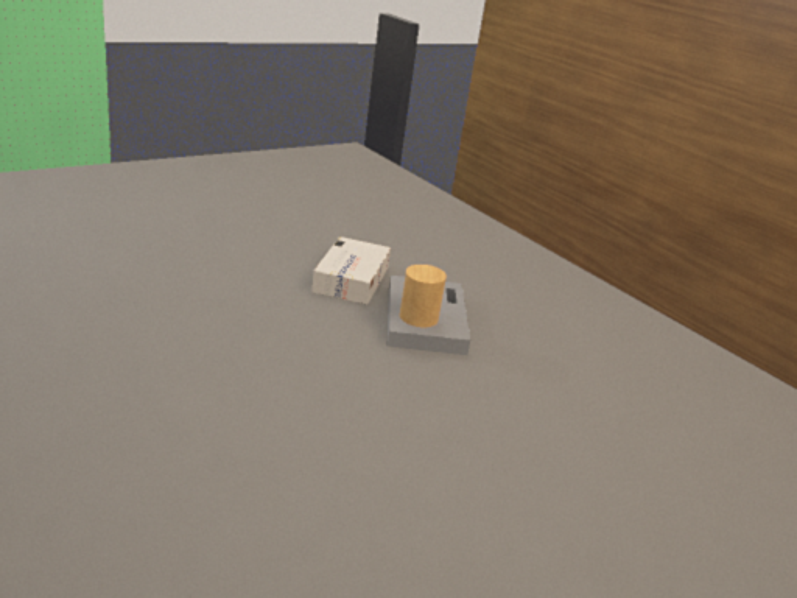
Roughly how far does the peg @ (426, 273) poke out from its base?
1.9 inches.

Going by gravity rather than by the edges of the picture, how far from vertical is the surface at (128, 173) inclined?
90 deg.

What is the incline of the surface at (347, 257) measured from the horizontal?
0 deg.

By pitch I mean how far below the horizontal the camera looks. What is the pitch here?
28 deg.

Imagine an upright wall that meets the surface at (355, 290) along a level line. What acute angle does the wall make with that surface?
0 deg.

